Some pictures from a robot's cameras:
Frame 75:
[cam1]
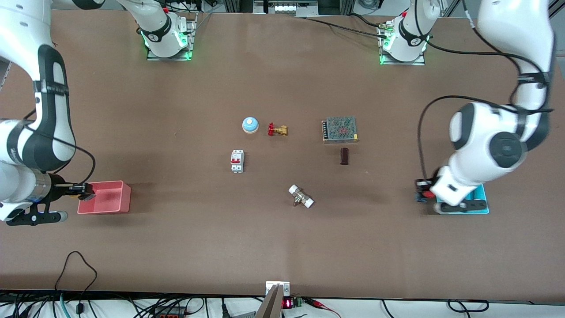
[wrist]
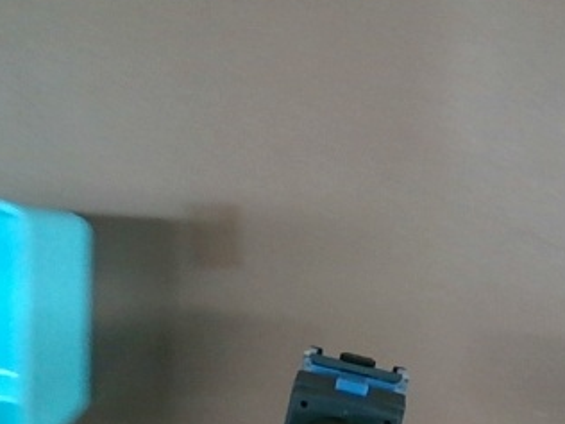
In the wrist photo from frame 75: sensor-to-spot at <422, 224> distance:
12.3 in
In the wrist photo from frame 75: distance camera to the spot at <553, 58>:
11.8 in
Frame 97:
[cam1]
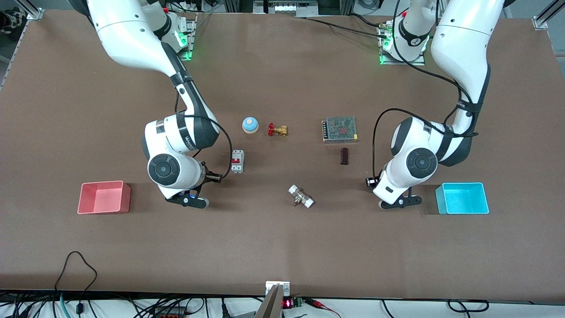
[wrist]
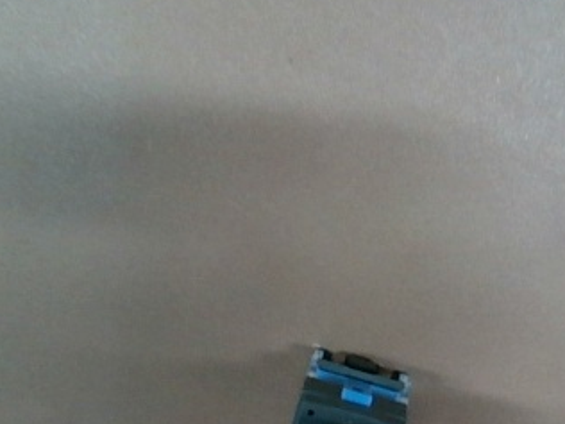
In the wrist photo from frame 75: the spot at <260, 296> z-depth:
12.7 in
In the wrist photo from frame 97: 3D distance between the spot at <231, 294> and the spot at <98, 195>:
1.9 in
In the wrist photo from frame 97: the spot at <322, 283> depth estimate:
8.2 in
